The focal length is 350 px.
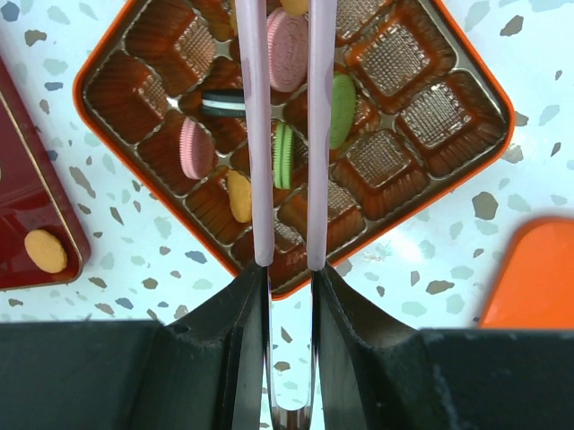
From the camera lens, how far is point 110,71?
0.690ft

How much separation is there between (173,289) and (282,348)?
11.4 cm

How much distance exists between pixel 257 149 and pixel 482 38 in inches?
7.21

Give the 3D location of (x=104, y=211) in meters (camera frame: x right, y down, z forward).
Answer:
(-0.165, -0.008, 0.304)

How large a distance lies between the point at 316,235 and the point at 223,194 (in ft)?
0.563

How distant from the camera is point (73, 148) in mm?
285

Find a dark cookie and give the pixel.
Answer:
[225, 105]

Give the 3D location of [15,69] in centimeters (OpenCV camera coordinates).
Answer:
(-21.4, -11.6, 26.8)

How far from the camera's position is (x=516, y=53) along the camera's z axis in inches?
7.94

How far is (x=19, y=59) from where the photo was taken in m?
0.264

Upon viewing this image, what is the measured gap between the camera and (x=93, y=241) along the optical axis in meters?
0.319

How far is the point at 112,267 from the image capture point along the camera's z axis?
0.327m

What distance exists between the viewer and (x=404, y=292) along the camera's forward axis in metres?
0.277

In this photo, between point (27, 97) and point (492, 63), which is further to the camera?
point (27, 97)

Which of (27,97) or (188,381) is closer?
(188,381)

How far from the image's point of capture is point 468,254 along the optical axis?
10.02 inches

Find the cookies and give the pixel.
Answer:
(287,49)

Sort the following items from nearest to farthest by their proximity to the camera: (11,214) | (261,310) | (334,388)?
(334,388) < (261,310) < (11,214)

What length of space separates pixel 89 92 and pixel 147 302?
0.201 meters
